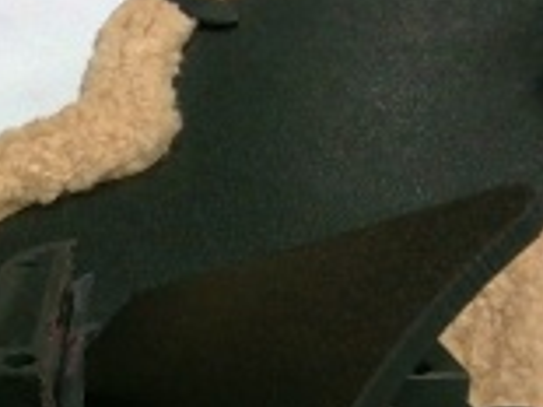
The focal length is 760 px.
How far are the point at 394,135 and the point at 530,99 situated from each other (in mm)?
23

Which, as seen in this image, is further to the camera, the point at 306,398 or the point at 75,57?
the point at 75,57

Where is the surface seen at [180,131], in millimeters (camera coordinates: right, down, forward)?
(-18, -14, 147)

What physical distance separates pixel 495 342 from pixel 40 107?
0.246 meters

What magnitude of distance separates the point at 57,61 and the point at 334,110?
0.737 feet

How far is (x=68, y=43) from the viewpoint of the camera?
1.171ft

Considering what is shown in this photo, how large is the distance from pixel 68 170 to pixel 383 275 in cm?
7.7

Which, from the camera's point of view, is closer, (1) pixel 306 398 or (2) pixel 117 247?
(1) pixel 306 398

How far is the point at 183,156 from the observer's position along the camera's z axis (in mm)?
141

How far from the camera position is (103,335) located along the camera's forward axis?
0.100 metres

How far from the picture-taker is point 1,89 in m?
0.314

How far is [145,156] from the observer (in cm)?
13.9

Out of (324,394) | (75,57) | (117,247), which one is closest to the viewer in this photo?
(324,394)

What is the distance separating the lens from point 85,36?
367mm

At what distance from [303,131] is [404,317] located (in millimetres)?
80

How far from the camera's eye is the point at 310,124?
0.148 meters

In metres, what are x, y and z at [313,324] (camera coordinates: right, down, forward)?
(0.004, 0.012, 0.075)

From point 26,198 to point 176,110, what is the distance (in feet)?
0.120

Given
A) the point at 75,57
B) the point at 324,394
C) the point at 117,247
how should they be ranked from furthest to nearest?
the point at 75,57 → the point at 117,247 → the point at 324,394

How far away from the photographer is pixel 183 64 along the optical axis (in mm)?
166

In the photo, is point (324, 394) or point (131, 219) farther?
point (131, 219)

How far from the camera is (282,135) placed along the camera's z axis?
14.5 centimetres

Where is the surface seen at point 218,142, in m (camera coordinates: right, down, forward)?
(-0.010, -0.011, 0.143)
